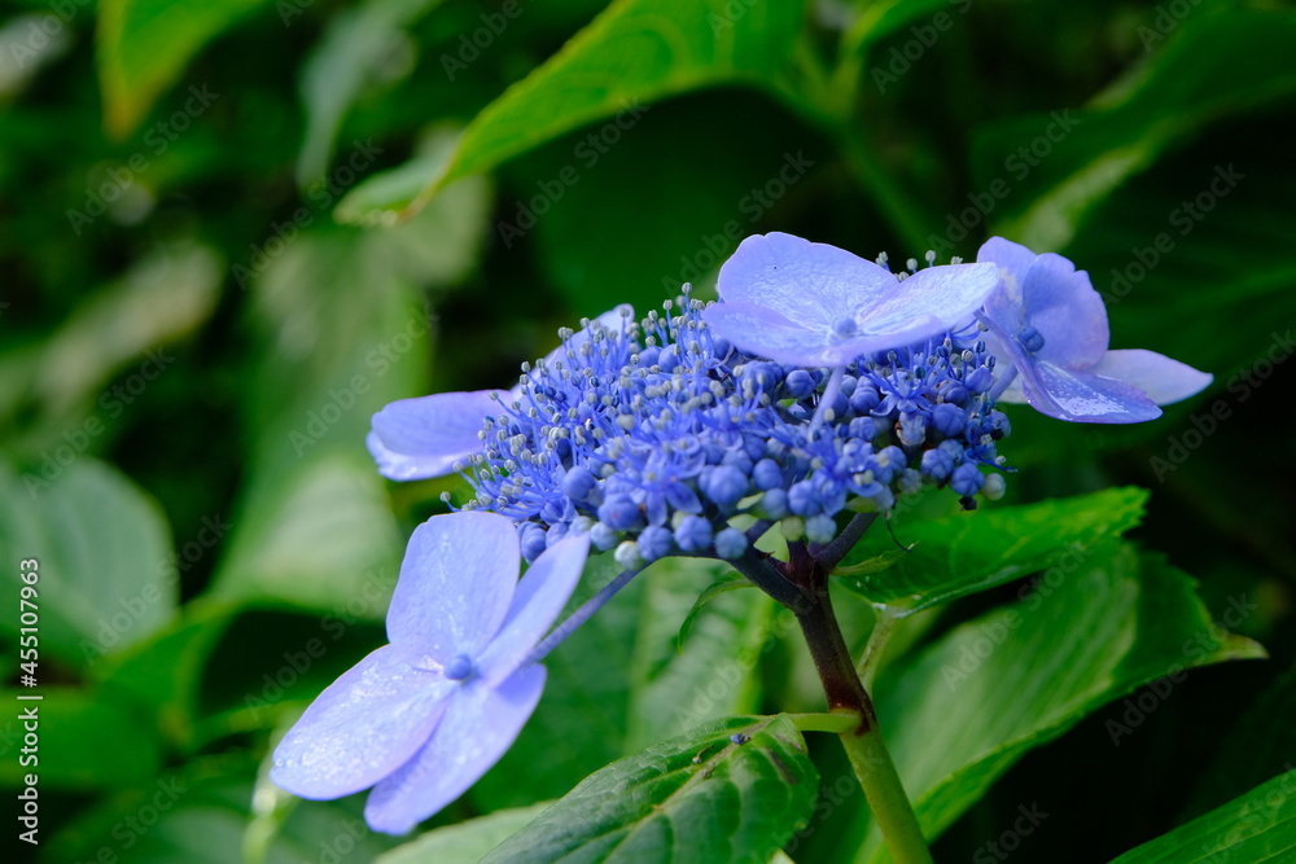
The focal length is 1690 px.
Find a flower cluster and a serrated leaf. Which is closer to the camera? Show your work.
Flower cluster: pixel (686, 466), depth ≈ 19.8 cm
Serrated leaf: pixel (990, 547), depth ≈ 23.4 cm
Compare the depths: 19.8 < 23.4
Answer: flower cluster
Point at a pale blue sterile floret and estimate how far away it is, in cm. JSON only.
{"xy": [436, 674], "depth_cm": 19.8}
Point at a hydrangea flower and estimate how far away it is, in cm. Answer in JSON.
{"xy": [727, 438], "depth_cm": 19.9}
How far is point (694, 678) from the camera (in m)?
0.314
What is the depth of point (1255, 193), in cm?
34.9
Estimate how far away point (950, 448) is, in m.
0.201
